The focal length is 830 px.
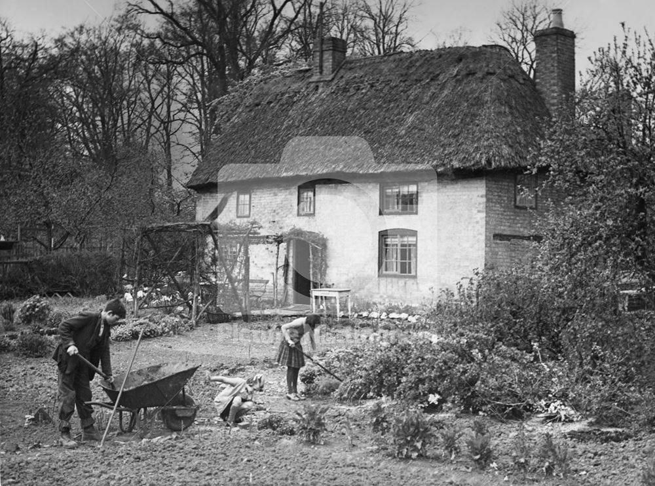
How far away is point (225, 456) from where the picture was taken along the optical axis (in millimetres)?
7965

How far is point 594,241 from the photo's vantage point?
9.62 metres

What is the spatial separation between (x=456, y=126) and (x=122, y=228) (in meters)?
13.2

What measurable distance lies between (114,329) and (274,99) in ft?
38.8

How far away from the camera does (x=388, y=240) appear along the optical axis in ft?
72.3

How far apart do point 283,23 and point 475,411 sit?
23938 millimetres

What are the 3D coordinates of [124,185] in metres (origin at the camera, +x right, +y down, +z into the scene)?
(-7.98, -2.26, 32.59)

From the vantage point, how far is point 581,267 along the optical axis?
9.84 meters

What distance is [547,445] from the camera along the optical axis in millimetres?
7246

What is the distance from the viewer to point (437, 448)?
7.97 metres

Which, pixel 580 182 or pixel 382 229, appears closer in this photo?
pixel 580 182

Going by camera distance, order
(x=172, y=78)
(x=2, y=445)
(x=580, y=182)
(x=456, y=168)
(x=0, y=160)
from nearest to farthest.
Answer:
(x=2, y=445), (x=580, y=182), (x=456, y=168), (x=0, y=160), (x=172, y=78)

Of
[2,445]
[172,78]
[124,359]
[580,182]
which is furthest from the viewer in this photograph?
[172,78]

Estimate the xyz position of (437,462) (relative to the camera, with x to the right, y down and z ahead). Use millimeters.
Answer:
(1011, 2020, 7633)

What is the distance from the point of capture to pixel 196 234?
18891mm

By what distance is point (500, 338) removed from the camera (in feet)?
38.3

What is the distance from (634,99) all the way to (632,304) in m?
2.84

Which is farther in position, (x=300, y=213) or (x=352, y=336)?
(x=300, y=213)

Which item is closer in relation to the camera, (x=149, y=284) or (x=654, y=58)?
(x=654, y=58)

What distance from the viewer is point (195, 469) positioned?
7477 millimetres

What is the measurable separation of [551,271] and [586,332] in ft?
3.08

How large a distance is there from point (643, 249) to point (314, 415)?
419cm

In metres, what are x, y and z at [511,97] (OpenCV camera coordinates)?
(4.82, -3.80, 21.70)
